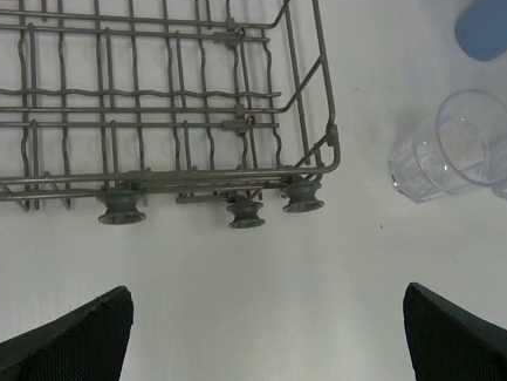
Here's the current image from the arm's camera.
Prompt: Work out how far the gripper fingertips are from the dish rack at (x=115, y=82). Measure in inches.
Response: 11.9 inches

